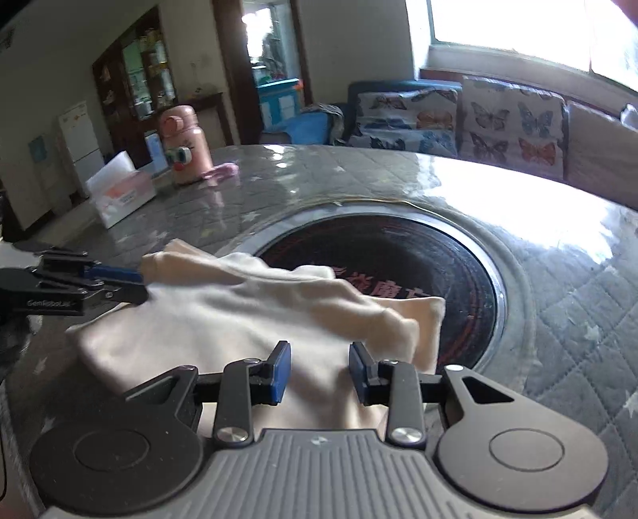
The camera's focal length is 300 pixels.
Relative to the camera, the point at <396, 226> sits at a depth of 12.2 in.
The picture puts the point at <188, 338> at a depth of 7.6 in.
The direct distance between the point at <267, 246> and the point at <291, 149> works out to 14.0 in.
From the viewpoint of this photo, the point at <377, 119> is 60.0 in away.
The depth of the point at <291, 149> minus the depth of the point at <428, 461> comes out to 20.9 in.
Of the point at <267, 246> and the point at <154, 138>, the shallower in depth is the point at <267, 246>.
